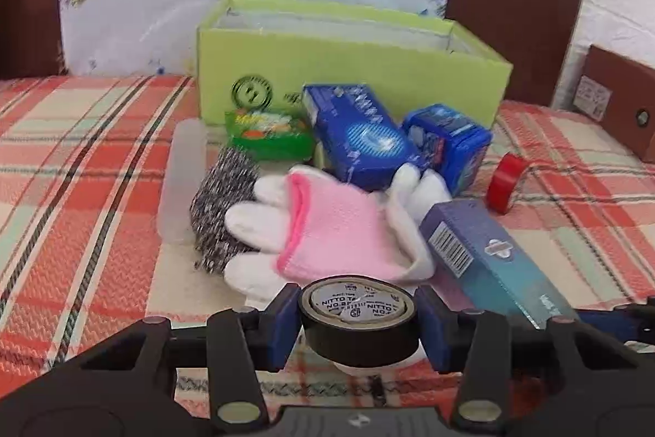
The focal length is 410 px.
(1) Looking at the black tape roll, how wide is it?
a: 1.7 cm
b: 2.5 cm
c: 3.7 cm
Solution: c
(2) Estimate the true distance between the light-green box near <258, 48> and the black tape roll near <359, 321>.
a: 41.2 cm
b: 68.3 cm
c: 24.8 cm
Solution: c
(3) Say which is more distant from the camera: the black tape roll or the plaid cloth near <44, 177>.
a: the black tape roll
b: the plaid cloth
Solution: b
